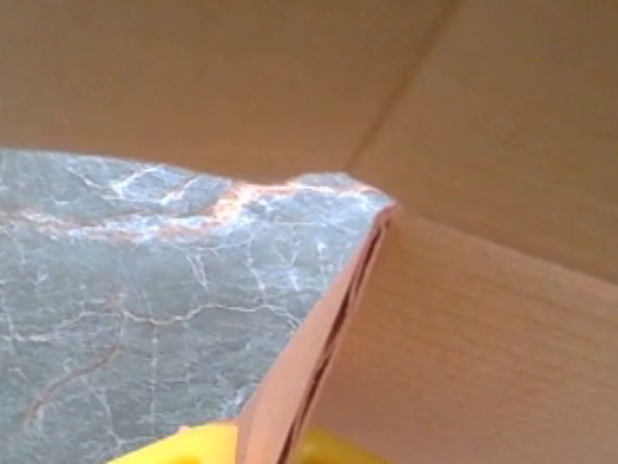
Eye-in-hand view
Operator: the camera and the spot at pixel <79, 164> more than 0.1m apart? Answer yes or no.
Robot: yes
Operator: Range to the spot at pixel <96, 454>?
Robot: Estimated at 0.175m.
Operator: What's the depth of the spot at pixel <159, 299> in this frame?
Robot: I'd say 0.208m.
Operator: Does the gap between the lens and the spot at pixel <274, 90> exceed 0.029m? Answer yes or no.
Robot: yes
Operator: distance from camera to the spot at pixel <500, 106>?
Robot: Close to 0.054m.
